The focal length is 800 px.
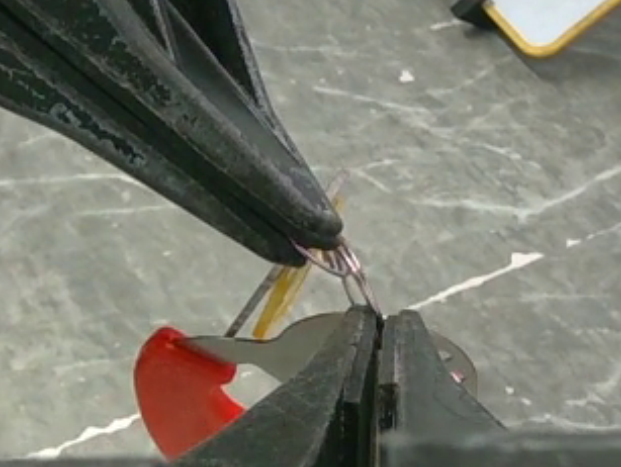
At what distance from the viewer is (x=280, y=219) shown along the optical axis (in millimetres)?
128

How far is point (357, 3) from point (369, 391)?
571 millimetres

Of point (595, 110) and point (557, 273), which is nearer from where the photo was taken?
point (557, 273)

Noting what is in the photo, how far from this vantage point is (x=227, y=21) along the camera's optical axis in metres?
0.15

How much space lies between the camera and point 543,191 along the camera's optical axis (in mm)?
512

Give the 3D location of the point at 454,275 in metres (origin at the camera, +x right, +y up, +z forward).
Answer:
(0.086, -0.025, 0.468)

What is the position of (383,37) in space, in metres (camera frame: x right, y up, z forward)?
(0.057, 0.151, 0.611)

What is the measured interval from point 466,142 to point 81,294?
10.41 inches

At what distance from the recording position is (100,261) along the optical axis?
471 mm

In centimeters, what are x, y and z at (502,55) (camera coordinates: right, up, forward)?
(14.9, 13.8, 60.1)

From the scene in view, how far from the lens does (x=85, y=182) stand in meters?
0.51

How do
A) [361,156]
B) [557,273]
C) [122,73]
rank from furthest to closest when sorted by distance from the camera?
[361,156], [557,273], [122,73]

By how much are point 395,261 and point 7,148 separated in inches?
10.05

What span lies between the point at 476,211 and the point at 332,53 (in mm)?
177

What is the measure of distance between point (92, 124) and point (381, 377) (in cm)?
5.6

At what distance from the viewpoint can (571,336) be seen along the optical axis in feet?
1.45

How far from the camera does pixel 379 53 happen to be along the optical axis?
23.54 inches

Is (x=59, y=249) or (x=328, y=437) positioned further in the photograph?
(x=59, y=249)

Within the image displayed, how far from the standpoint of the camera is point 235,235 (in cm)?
13.0

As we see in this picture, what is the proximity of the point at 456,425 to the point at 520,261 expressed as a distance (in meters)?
0.41

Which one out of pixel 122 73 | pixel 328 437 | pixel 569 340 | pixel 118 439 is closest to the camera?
pixel 328 437

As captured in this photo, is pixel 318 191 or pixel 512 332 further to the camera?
pixel 512 332

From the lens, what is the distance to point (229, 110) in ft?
0.46
